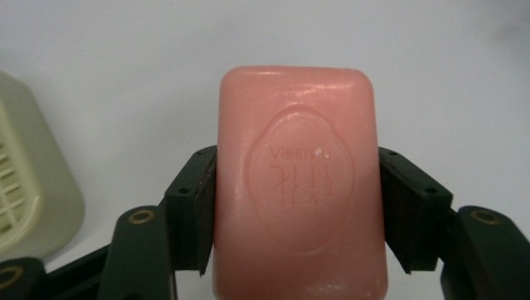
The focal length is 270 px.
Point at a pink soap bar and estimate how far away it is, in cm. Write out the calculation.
Pixel: (299, 241)
Opposite edges: (218, 183), (379, 183)
Size in pixels = 379 - 218 = 161 px
Actual size ≈ 4.9 cm
Distance = focal length · actual size / size in pixels = 270 · 4.9 / 161 = 8.2 cm
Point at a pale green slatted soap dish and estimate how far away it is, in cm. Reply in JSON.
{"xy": [41, 200], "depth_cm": 13.0}
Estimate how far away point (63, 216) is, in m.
0.14
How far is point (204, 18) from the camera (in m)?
0.20
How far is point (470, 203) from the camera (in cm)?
17.1
